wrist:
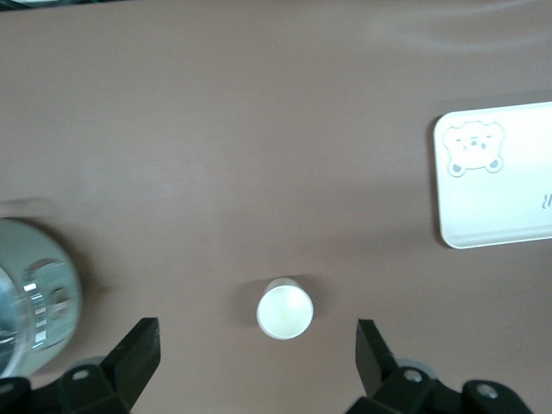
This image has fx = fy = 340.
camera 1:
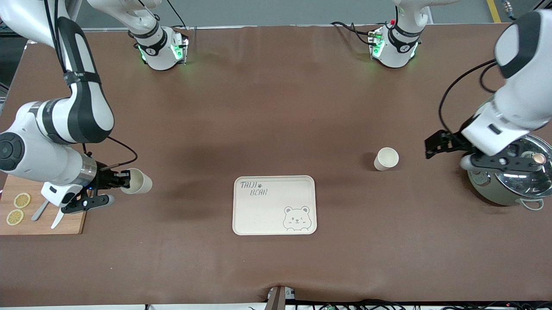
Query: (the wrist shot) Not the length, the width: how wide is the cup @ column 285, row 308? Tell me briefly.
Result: About 3.2 inches.
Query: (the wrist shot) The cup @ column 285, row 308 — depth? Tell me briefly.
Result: 18.7 inches.
